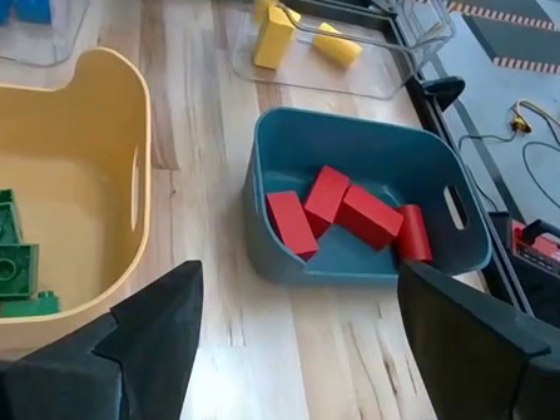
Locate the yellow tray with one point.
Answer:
122,108
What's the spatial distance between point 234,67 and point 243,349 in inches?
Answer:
13
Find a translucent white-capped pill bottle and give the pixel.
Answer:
translucent white-capped pill bottle not found
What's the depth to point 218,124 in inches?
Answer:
17
